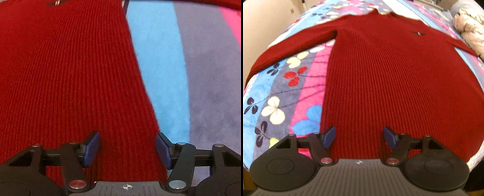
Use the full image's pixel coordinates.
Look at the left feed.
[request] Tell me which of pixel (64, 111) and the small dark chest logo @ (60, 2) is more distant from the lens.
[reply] The small dark chest logo @ (60, 2)
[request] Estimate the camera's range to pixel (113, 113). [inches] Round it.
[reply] 7 in
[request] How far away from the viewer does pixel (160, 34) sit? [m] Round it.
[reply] 0.27 m
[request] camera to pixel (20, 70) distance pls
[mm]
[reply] 242 mm
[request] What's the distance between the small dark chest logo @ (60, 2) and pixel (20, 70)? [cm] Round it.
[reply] 22 cm
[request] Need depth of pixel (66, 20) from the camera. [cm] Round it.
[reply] 30 cm
